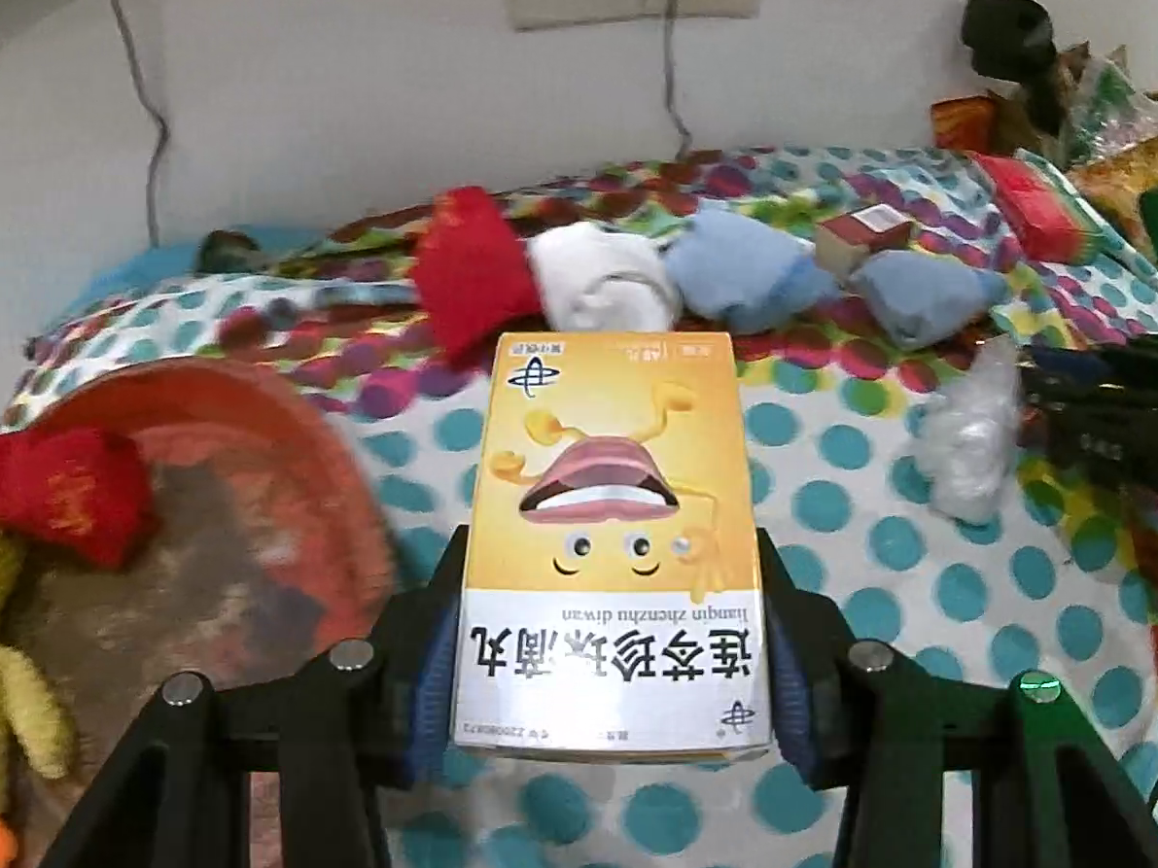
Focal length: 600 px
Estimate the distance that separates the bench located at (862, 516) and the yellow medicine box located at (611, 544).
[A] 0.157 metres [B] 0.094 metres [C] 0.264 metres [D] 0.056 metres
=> [A]
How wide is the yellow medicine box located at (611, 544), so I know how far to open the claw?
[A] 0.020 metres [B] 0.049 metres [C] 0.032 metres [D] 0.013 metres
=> [B]
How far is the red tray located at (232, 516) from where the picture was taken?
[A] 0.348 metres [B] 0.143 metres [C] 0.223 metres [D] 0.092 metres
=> [C]
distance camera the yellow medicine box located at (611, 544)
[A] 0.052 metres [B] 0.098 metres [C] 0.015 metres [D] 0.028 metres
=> [B]
